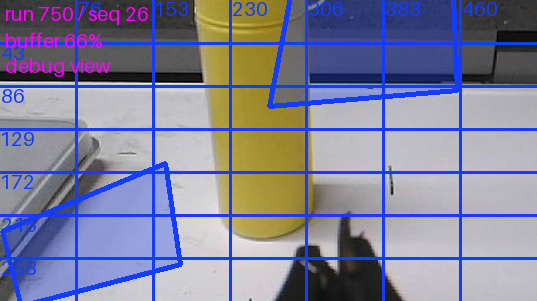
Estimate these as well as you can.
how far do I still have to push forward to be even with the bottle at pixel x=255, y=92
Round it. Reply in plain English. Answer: It's 23 cm.
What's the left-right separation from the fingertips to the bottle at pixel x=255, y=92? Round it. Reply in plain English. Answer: Maybe 4 cm left.
